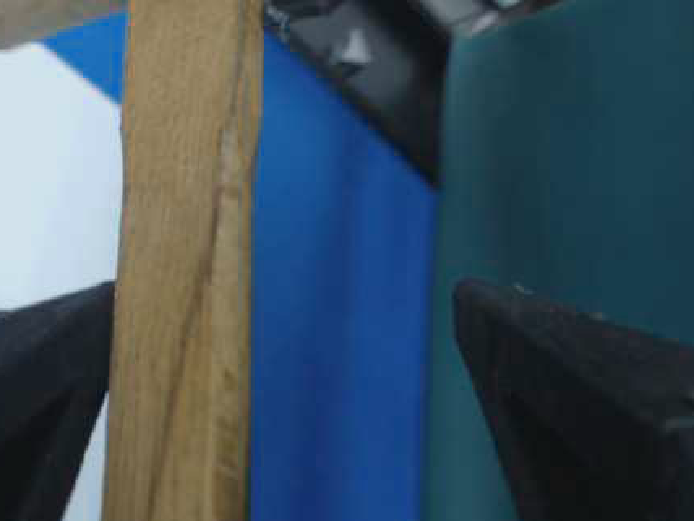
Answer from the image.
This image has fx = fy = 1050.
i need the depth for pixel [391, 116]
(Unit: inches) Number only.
25.6
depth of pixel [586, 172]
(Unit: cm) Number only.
50.8
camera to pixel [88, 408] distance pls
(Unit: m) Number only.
0.135
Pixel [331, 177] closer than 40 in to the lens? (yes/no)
Yes
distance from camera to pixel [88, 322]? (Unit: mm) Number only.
128
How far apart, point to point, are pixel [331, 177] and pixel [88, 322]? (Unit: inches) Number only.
17.8
